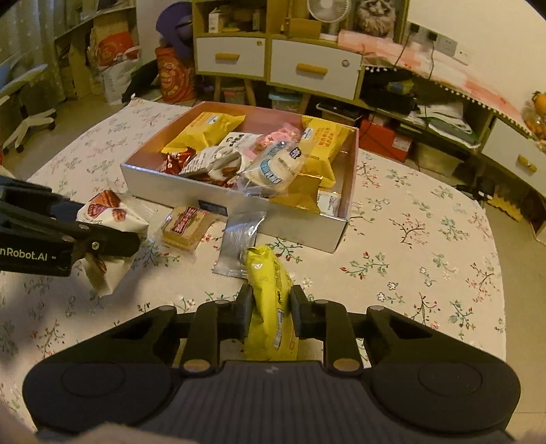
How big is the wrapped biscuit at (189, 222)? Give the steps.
Real size ≈ 4.5 cm
Edge pixels: (173, 247), (199, 209)
Size in pixels = √((199 − 173)² + (247 − 209)²) = 46 px
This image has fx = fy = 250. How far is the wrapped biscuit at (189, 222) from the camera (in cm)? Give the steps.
Depth = focal length × real size ÷ size in pixels = 250 × 4.5 ÷ 46 = 24.5 cm
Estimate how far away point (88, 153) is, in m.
0.361
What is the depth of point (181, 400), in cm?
4.3
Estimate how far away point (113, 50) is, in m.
1.038
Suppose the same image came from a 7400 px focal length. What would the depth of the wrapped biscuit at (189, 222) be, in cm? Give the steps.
Depth = focal length × real size ÷ size in pixels = 7400 × 4.5 ÷ 46 = 723.9 cm
